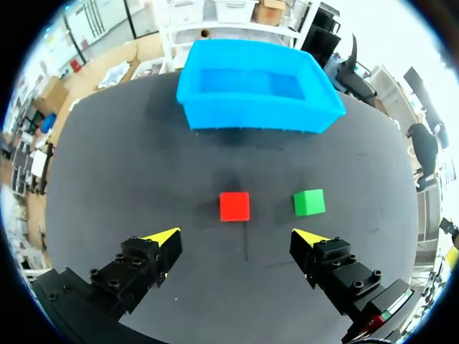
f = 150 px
1. On screen, must the blue box at 254,118 move down or up to reach the red cube at 234,206?
Down
2. Would the red cube at 234,206 be narrow enough for fingers opened to 1cm?
No
3. which way does the red cube at 234,206 need to move to get to the green cube at 309,203? left or right?
Right
4. To place the green cube at 309,203 at the blue box at 254,118, would a person move it down or up in the picture?
Up
